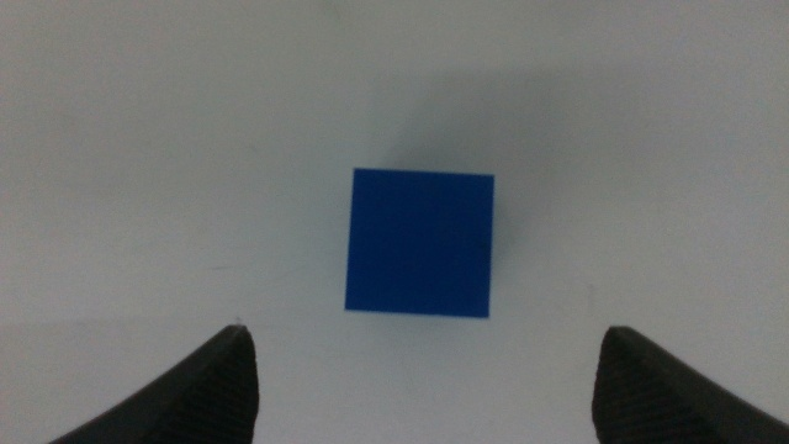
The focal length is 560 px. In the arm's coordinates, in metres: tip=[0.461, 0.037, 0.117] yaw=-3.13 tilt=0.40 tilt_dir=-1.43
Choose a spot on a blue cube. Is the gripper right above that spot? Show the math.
Blue cube: pixel (419, 242)
Where the gripper would land: (425, 324)
Gap right in the picture ~ -0.002 m
Gap up in the picture ~ 0.027 m
Picture right, in the arm's axes = (cos(yaw), sin(yaw)) = (cos(-3.13), sin(-3.13)) = (-1.000, -0.012)
Picture up, in the arm's axes = (-sin(yaw), cos(yaw)) = (0.012, -1.000)
Move = gap right * picture right + gap up * picture up = -0.002 * (-1.000, -0.012) + 0.027 * (0.012, -1.000) = (0.002, -0.027) m
New position = tip + move = (0.461, 0.037) + (0.002, -0.027) = (0.463, 0.010) m
Length of the move = sqrt(0.002**2 + (-0.027)**2) = 0.027 m
Lined up (within 0.02 m)? 0.027 >= 0.02, so no
